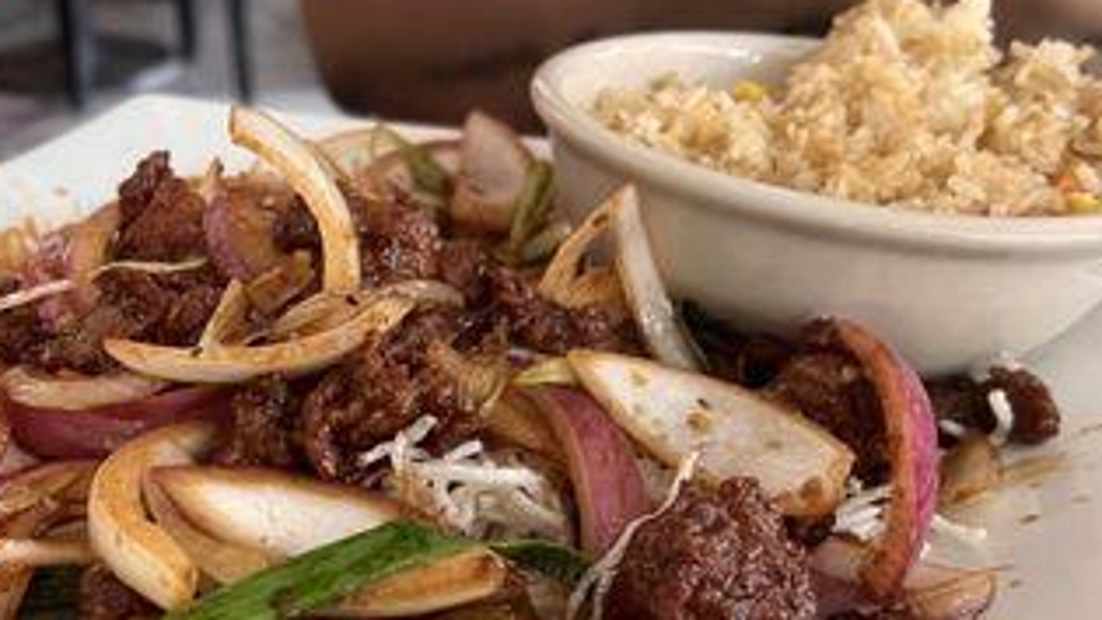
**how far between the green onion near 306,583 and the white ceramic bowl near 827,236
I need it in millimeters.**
125 millimeters

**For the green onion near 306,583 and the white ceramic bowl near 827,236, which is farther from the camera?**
the white ceramic bowl

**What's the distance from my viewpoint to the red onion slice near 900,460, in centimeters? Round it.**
34 centimeters

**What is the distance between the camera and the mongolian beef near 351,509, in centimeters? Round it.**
33 centimeters

